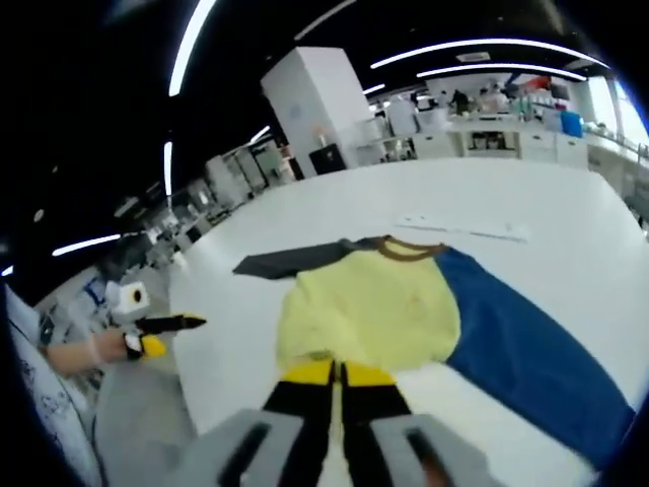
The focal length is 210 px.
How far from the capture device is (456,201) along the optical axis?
0.455m

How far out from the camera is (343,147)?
2.503 meters

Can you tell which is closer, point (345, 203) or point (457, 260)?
point (457, 260)

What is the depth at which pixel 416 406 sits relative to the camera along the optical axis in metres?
0.168

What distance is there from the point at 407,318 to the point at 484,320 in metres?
0.101

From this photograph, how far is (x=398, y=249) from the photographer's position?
385 mm

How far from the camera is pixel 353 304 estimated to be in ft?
1.008

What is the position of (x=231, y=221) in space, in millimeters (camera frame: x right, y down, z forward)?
(-742, -291, 1394)

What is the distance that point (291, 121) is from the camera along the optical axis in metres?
2.670

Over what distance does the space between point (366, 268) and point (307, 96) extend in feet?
9.686

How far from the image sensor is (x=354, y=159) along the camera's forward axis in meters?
2.644

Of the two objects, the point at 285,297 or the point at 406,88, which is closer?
the point at 285,297

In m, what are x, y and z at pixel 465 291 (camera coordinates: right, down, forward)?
(0.179, 0.041, 0.249)

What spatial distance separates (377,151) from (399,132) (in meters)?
0.691

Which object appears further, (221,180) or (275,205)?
(221,180)

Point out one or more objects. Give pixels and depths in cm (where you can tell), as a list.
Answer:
- dark grey sleeve (289, 262): 50.5 cm
- white table (527, 193)
- thin white strip (461, 224): 37.6 cm
- brown collar (406, 249): 37.6 cm

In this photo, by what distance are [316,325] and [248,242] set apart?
0.600m

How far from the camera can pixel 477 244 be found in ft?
1.041
